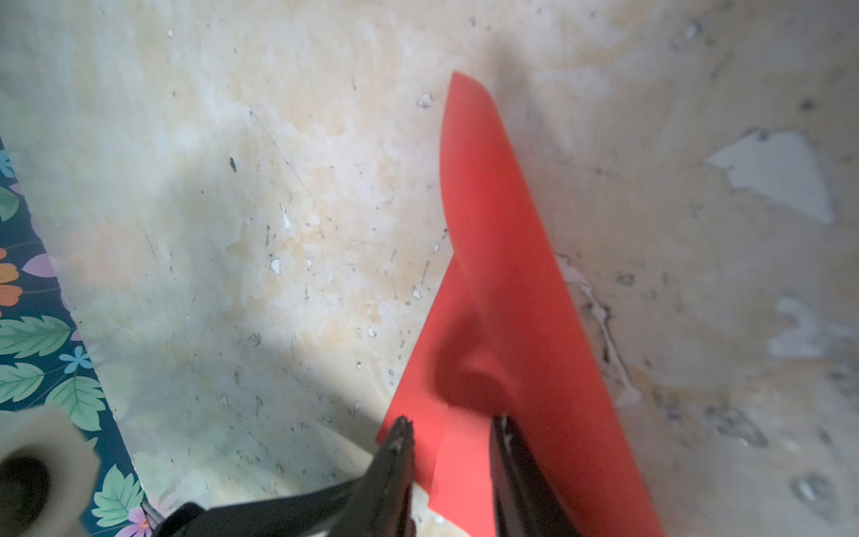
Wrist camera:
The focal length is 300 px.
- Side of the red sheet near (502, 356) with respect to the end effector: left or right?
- Right!
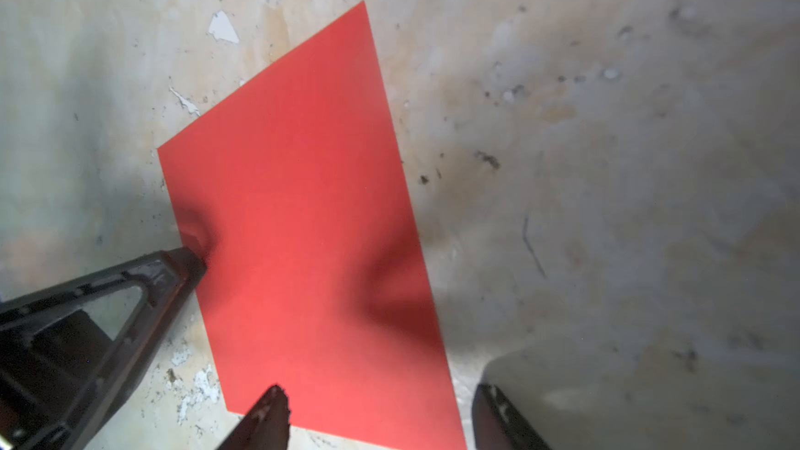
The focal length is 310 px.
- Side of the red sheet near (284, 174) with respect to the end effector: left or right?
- Left!
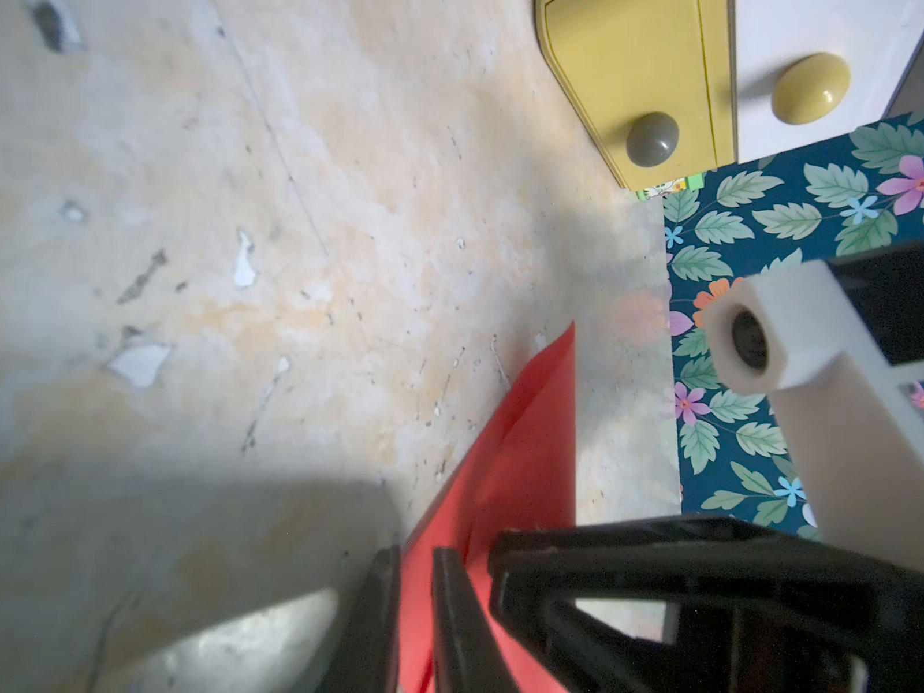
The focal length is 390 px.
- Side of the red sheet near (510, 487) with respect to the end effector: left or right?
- Right!
